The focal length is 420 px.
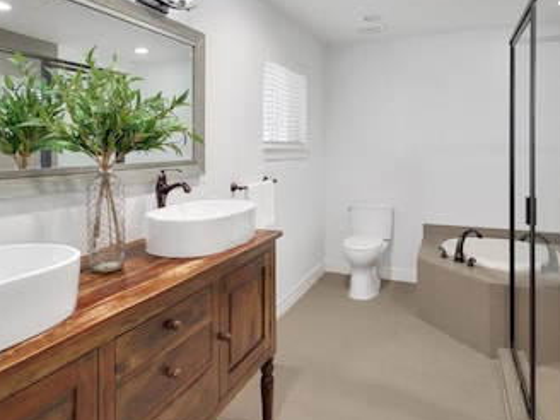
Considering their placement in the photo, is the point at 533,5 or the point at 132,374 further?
the point at 533,5

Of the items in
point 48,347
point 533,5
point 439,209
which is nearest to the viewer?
point 48,347

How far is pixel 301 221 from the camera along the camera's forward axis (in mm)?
3840

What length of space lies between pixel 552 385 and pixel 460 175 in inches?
104

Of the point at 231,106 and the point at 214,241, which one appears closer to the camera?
the point at 214,241

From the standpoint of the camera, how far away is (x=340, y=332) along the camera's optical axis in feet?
10.3

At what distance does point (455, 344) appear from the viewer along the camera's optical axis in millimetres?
2956

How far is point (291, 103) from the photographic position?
3.46m

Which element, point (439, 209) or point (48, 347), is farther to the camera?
point (439, 209)

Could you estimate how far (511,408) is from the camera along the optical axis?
2.23m

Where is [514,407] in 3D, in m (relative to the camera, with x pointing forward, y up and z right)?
(2.23, -0.94, 1.16)

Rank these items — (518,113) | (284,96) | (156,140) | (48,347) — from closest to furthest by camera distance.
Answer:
(48,347), (156,140), (518,113), (284,96)

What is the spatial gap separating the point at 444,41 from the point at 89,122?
348cm

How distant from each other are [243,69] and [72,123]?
1503 mm

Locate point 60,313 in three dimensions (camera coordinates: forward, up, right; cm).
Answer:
(102, -23, -50)

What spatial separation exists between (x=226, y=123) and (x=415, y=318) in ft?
6.85

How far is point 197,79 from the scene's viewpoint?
2.15 metres

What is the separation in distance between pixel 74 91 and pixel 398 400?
6.98ft

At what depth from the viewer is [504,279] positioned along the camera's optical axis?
2.78m

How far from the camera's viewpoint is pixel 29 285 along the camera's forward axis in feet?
3.03

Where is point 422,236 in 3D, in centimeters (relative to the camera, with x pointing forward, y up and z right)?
(405, -21, 135)

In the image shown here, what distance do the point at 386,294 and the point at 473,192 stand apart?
1.22 m

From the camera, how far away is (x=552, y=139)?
5.24ft
